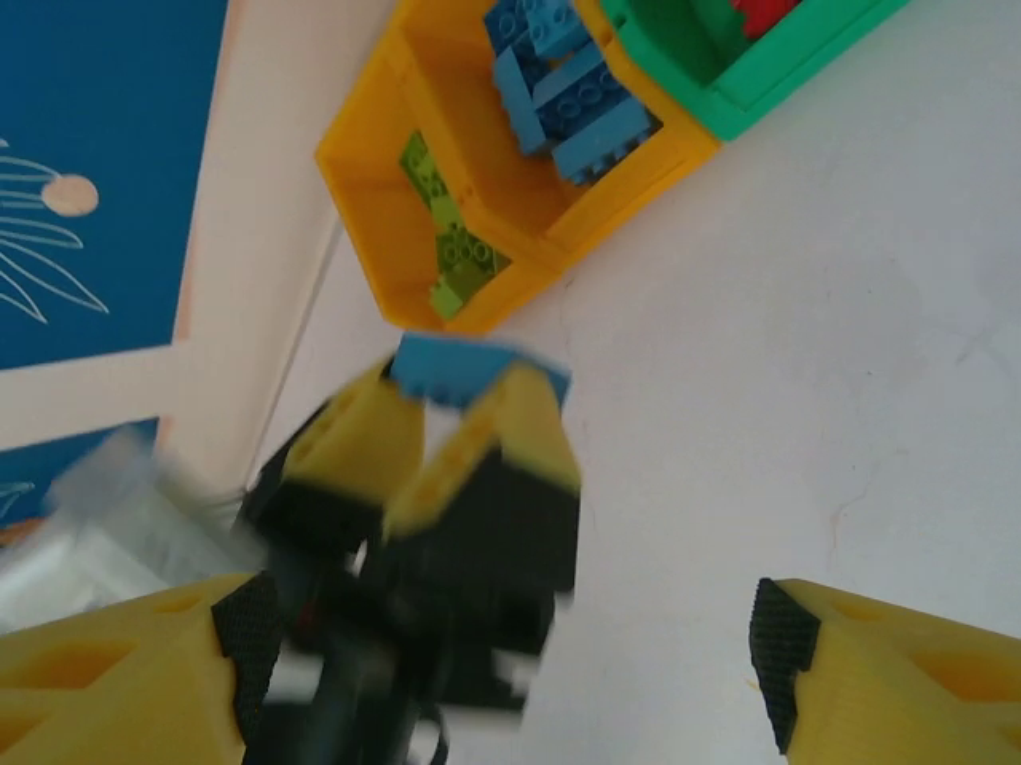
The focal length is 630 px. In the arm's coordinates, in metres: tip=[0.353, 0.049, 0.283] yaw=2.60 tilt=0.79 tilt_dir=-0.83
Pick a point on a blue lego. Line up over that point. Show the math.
Blue lego: at (449, 370)
Going straight down, the gripper lands at: (935, 348)
Offset right in the image: about -0.103 m
Offset up in the image: about 0.006 m (measured in the arm's xy plane; from this camera angle, the point appears below the landing spot)
Image right, in the arm's axes = (cos(yaw), sin(yaw)) = (cos(2.60), sin(2.60)) = (-0.857, 0.516)
Image up, in the arm's axes = (-sin(yaw), cos(yaw)) = (-0.516, -0.857)
Move = offset right * image right + offset up * image up = -0.103 * (-0.857, 0.516) + 0.006 * (-0.516, -0.857) = (0.085, -0.058) m
Target = tip + move = (0.353, 0.049) + (0.085, -0.058) = (0.438, -0.009) m
Length of the move = sqrt(0.085^2 + (-0.058)^2) = 0.103 m
Already lined up (within 0.02 m)? 0.103 >= 0.02, so no
